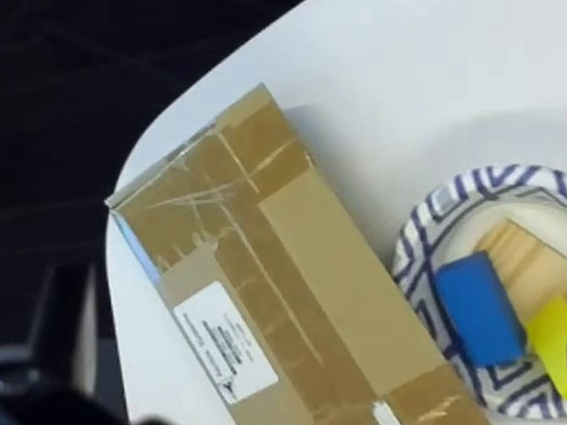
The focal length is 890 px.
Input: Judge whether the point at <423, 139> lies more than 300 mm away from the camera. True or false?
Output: True.
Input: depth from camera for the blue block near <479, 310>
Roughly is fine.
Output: 554 mm.
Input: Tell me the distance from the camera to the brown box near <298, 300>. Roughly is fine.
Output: 561 mm.
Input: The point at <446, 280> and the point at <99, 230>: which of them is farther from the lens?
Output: The point at <99, 230>.
